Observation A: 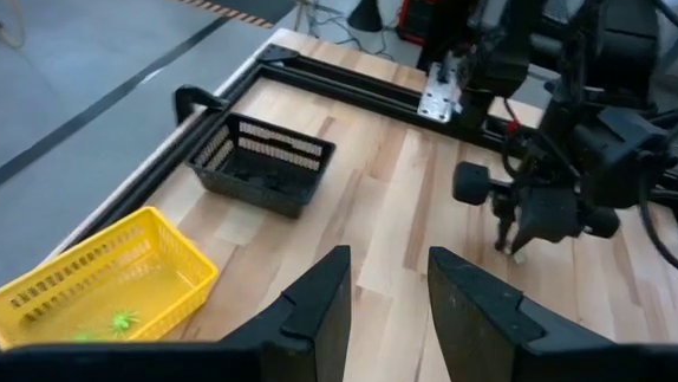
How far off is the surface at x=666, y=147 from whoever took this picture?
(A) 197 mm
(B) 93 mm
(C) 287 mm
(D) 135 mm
C

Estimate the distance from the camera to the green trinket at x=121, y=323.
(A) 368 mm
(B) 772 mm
A

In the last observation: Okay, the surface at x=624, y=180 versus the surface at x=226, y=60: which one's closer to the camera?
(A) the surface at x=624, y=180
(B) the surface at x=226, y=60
A

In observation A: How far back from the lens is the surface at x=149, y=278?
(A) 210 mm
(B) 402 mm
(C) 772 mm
B

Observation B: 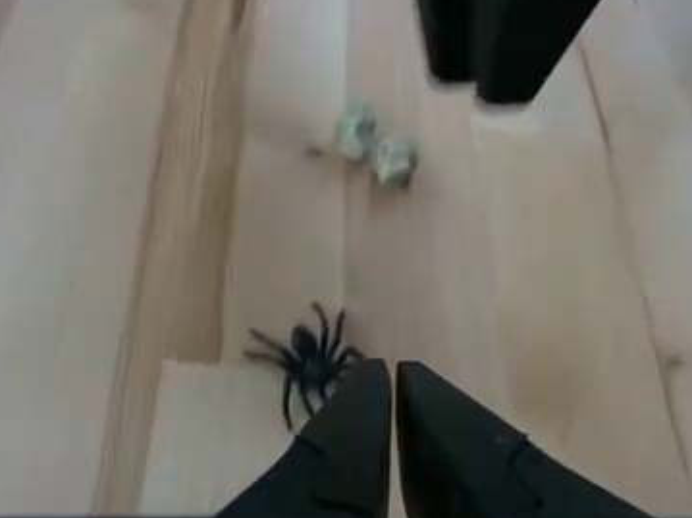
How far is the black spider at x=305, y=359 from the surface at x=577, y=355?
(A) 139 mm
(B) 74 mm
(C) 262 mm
B

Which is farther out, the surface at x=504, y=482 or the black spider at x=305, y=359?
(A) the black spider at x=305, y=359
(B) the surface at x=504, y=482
A

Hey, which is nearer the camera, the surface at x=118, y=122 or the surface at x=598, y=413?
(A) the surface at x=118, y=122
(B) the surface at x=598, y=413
B

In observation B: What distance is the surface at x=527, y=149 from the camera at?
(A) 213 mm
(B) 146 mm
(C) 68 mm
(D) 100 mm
A

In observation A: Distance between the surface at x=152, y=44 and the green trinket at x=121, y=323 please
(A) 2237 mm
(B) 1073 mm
A

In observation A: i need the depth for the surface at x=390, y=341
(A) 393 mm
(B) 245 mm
A

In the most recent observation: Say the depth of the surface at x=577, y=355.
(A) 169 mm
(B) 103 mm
A

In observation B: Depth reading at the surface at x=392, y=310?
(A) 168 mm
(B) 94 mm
A

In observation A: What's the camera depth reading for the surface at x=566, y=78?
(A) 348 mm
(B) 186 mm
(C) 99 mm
A

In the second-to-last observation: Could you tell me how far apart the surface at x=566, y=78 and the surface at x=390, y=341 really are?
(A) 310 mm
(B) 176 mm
A

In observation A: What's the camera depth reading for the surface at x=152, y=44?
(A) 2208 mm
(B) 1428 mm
A

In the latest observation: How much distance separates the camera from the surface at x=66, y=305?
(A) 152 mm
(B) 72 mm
A

